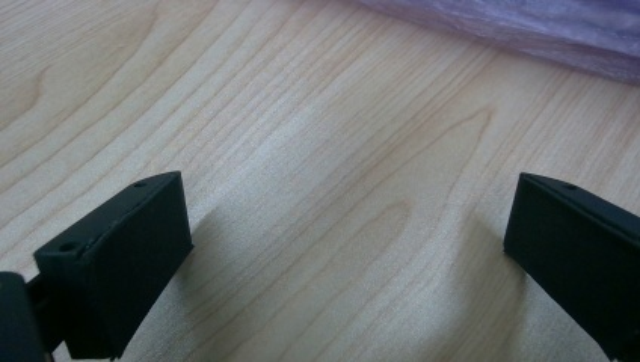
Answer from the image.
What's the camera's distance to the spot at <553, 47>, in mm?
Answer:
126
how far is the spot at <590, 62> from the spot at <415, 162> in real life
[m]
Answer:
0.083
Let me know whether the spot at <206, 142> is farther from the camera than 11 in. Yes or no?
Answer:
No
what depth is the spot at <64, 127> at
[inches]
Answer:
4.4
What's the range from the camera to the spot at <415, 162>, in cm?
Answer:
10.7
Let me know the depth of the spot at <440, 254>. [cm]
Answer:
9.5
